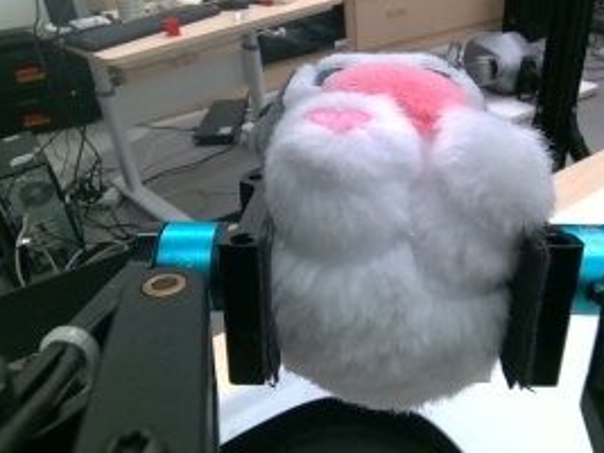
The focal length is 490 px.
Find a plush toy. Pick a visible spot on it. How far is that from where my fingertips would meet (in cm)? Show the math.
Where the fingertips would meet: pixel (372, 213), depth ≈ 11.4 cm
Plush toy: pixel (408, 175), depth ≈ 7.6 cm
Forward = object depth − fingertip depth = 7.6 − 11.4 = -3.8 cm
Right of the fingertips ≈ 0.2 cm
Down from the fingertips ≈ -0.8 cm
Straight-line distance = √(forward² + right² + down²) = √((-3.8)² + 0.2² + (-0.8)²) = 3.9 cm
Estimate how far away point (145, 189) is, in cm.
175.7
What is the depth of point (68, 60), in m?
2.345
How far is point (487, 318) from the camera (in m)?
0.078
